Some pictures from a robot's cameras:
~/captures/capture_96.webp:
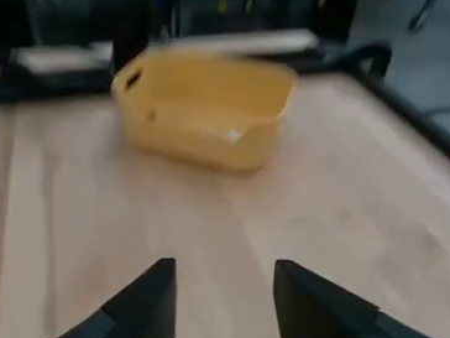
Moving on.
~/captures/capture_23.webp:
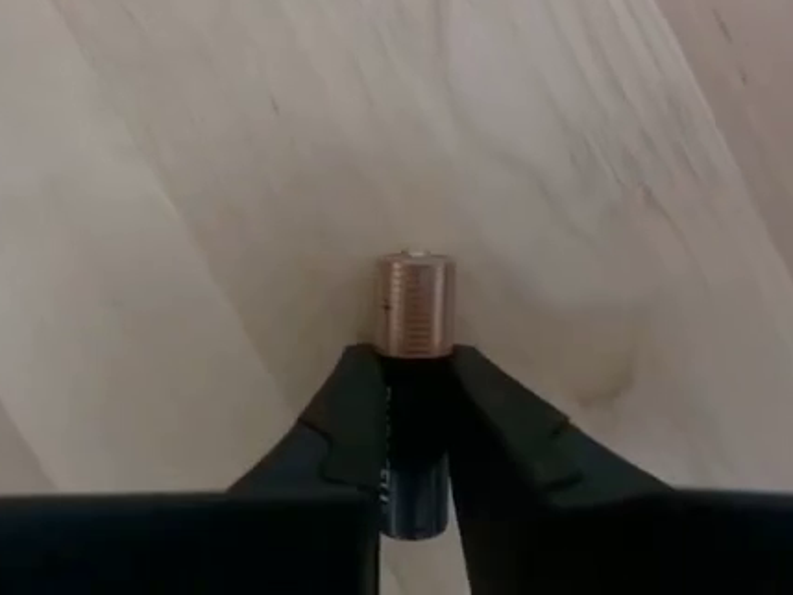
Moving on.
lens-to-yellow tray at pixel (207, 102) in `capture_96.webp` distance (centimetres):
54.3
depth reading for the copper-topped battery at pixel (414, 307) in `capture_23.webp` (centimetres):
9.4
